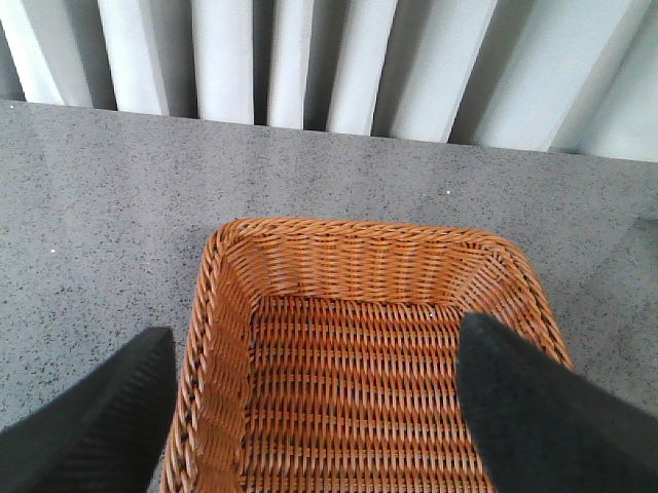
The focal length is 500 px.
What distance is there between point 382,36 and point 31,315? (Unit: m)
0.396m
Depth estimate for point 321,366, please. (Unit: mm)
365mm
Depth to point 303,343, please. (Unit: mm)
377mm
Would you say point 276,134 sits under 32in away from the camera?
Yes
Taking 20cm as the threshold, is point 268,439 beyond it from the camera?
Yes
